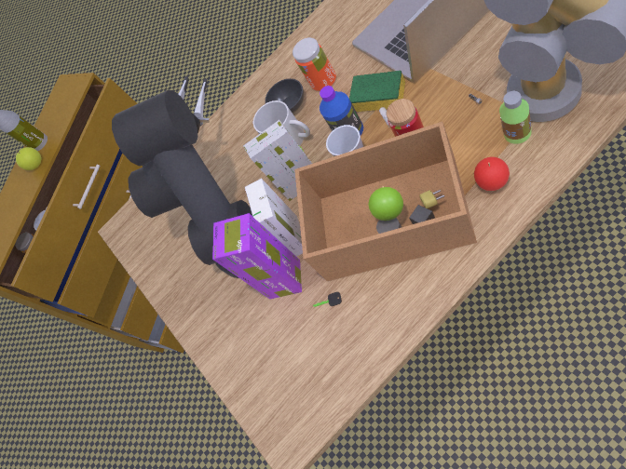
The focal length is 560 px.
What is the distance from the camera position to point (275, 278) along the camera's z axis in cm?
107.1

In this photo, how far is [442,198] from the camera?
1098mm

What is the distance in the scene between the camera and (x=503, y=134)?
1.107 m

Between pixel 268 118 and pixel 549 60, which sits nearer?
pixel 549 60

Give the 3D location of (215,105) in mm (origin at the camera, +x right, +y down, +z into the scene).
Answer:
(-493, -654, 2862)

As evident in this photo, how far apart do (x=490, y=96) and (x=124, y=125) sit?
72.4cm

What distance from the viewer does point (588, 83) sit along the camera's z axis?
1.083 metres

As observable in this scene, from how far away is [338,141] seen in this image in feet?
3.935

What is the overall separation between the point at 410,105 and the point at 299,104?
13.18 inches

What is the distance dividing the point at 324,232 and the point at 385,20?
558 millimetres

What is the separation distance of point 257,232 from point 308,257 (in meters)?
0.103

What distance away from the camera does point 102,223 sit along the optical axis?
190.0 cm

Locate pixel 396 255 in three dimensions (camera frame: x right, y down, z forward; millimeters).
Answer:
(156, 39, 1050)

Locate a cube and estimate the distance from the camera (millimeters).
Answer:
(421, 215), 1064 millimeters

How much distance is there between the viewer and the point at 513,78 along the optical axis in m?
1.110

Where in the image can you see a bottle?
(515, 118)

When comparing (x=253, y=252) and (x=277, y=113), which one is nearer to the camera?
(x=253, y=252)

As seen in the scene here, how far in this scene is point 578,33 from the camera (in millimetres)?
908
